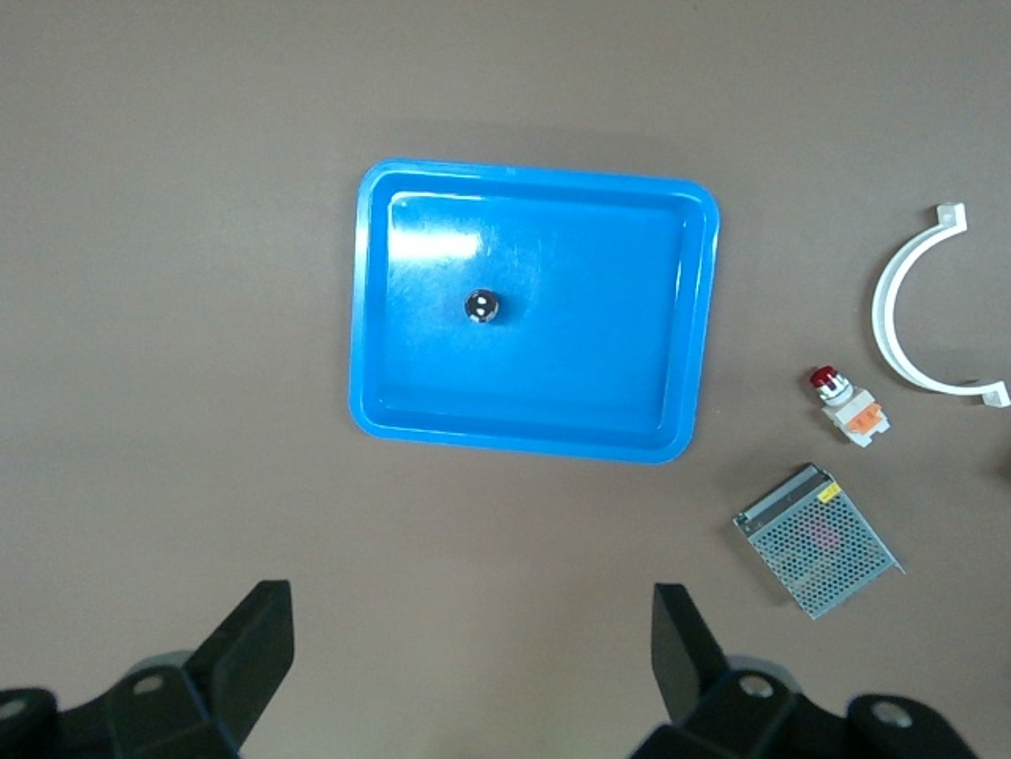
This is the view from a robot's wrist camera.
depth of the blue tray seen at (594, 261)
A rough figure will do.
59 centimeters
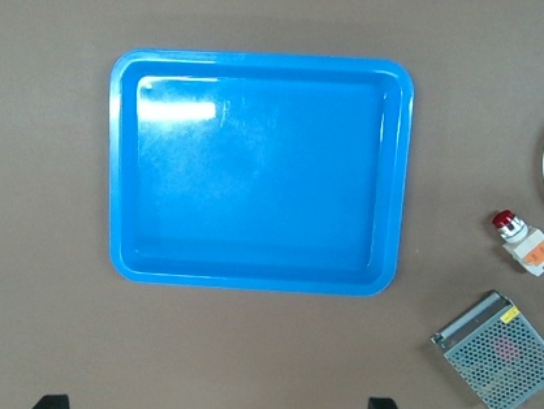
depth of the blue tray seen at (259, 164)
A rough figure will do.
59 centimeters
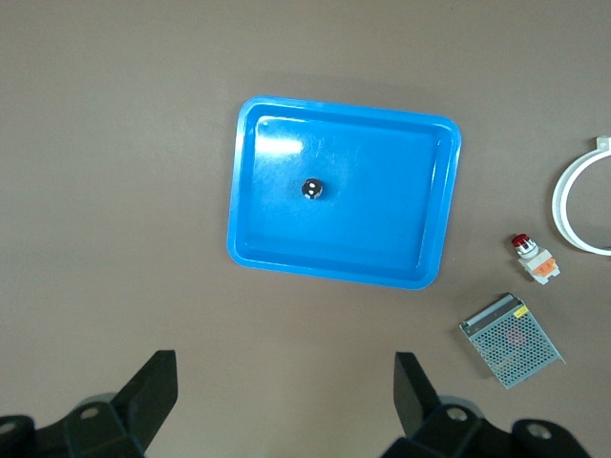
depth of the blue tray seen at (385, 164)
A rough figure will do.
58 centimeters
